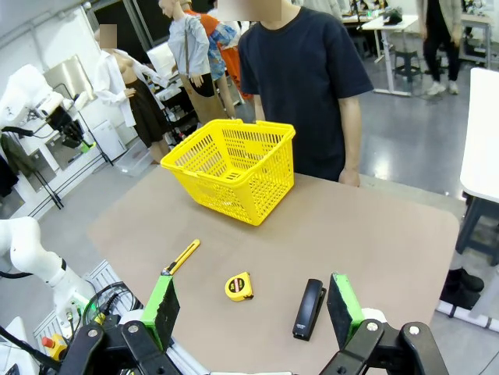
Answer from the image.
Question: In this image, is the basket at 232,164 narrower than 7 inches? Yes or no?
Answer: no

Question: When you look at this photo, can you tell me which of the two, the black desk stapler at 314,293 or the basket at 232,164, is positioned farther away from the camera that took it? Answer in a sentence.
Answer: The basket, it's more distant.

